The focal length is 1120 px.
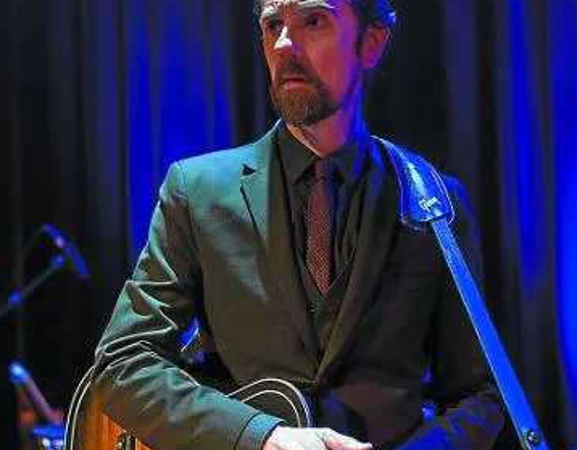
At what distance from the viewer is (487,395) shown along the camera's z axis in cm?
214

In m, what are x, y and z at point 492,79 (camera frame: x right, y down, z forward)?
(0.89, -0.63, 4.95)

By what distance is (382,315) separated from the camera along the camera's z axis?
2114mm

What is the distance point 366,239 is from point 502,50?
3.01m

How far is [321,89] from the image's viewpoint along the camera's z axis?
86.8 inches

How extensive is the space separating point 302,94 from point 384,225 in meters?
0.30

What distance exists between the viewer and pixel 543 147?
4.87 metres

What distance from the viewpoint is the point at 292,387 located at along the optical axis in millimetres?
2000

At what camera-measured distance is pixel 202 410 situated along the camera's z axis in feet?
6.57

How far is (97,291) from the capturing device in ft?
18.1

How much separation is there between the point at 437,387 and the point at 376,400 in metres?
0.22

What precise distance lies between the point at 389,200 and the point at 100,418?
724mm

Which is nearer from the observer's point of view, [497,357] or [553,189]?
[497,357]

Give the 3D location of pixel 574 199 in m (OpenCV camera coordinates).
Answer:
(1.22, -0.11, 4.83)

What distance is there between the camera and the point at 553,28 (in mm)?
4873

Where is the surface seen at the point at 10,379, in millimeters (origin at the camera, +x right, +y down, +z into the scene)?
(-1440, 801, 5767)

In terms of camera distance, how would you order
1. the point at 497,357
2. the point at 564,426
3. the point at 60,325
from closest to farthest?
the point at 497,357, the point at 564,426, the point at 60,325

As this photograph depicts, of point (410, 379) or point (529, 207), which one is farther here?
point (529, 207)

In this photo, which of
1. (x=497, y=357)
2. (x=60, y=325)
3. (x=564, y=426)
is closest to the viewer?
(x=497, y=357)

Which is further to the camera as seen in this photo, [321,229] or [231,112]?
[231,112]

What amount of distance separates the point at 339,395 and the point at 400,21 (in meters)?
3.24

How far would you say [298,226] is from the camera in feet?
7.26

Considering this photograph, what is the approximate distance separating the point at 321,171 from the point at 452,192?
0.27 metres
